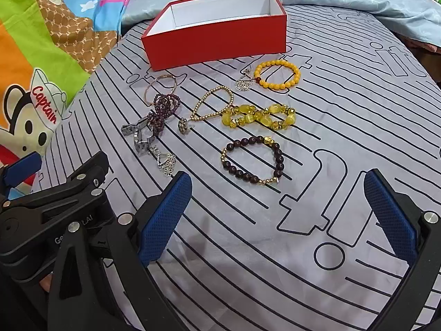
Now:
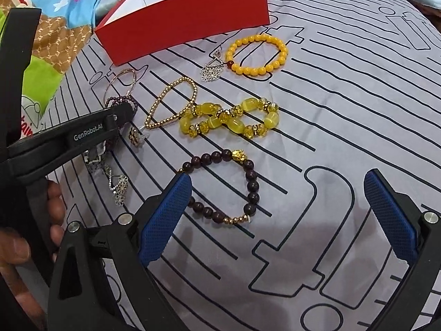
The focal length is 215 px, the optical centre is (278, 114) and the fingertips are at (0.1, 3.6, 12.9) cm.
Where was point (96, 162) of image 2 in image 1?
[144, 142]
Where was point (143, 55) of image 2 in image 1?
[180, 66]
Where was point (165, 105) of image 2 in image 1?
[207, 105]
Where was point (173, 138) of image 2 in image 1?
[216, 128]
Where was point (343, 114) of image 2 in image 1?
[340, 118]
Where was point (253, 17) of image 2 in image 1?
[274, 47]
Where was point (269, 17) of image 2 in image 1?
[285, 47]
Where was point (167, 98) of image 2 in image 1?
[208, 100]
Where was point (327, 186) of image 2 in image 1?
[329, 162]
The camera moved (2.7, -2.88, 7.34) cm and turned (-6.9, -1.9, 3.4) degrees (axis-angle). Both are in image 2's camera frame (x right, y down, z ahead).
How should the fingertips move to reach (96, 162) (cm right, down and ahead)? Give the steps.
Same point in image 1: (144, 142)
Lens distortion: too large to triangulate
Depth by eye ≈ 15.2 cm
Right of the camera ≈ -18.1 cm
Down from the camera ≈ 4.8 cm
Offset = (right, down, depth) − fingertips = (-18.1, 4.8, 15.2) − (0.1, 3.6, 12.9) = (-18.2, 1.2, 2.3) cm
Would closing now pinch that exact spot? no
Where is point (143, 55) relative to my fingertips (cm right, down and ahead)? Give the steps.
Same point in image 1: (180, 66)
Lens distortion: too large to triangulate
Depth by eye ≈ 23.7 cm
Right of the camera ≈ -17.9 cm
Down from the camera ≈ -7.7 cm
Offset = (right, down, depth) − fingertips = (-17.9, -7.7, 23.7) − (0.1, 3.6, 12.9) = (-18.0, -11.3, 10.8) cm
Would closing now pinch that exact spot? no
